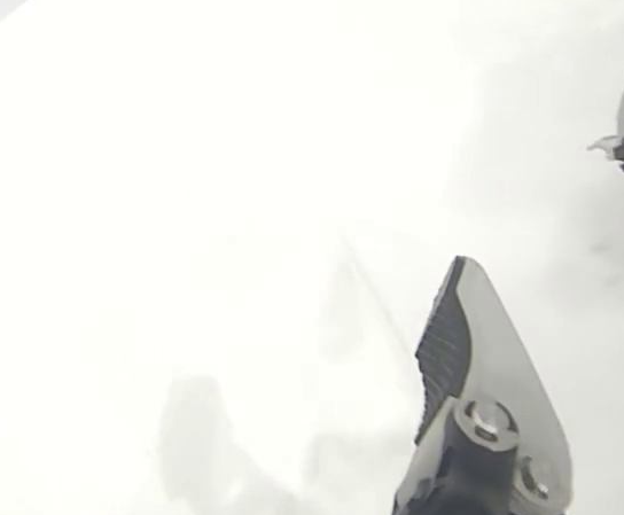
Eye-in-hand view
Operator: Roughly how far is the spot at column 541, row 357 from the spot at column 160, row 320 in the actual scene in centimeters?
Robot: roughly 16.7cm
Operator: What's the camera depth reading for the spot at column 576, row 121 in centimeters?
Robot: Roughly 28.0cm.
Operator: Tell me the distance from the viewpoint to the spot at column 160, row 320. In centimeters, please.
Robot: 26.5cm, roughly.
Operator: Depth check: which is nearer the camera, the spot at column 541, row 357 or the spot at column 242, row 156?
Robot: the spot at column 541, row 357
